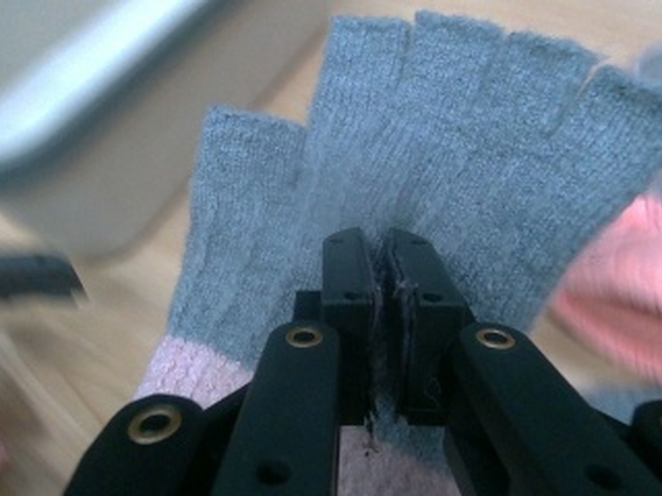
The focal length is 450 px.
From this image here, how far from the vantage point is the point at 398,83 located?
122 mm

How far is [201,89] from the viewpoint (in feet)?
0.739

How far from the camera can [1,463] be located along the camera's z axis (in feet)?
0.631

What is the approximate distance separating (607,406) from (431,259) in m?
0.147

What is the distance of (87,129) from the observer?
175 mm

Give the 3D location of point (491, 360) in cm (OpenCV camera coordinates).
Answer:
(2.4, 1.7, 6.7)

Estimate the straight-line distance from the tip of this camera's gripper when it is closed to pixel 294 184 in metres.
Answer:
0.030

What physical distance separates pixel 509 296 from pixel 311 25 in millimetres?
250

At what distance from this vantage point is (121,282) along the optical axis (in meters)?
0.234

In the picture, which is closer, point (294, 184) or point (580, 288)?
point (294, 184)

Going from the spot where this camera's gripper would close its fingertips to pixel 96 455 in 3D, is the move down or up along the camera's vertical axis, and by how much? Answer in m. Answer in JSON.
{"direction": "down", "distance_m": 0.017}

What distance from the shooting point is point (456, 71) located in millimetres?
118

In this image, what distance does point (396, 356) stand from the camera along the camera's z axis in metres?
0.085

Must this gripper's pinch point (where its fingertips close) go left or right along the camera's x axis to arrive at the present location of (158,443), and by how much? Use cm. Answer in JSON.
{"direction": "left", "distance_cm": 2.9}

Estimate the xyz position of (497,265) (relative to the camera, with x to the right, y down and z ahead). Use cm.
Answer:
(4.0, 0.4, 10.9)

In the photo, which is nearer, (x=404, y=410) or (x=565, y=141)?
(x=404, y=410)

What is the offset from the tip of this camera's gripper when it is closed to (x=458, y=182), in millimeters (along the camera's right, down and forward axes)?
(24, -23, 2)

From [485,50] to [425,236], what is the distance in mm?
51

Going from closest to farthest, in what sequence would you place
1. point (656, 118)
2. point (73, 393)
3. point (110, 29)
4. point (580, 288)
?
point (656, 118), point (580, 288), point (73, 393), point (110, 29)

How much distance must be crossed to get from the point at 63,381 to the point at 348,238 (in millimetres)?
180

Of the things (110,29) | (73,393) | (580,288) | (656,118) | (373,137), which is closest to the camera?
(656,118)

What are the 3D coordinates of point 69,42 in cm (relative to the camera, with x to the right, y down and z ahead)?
(-19.7, -15.5, 33.5)

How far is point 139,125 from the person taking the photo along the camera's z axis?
0.649 ft

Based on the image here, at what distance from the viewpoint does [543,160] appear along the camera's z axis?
0.349 ft

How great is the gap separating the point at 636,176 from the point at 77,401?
229 mm

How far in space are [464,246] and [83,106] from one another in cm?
15.3

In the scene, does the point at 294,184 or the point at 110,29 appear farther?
the point at 110,29
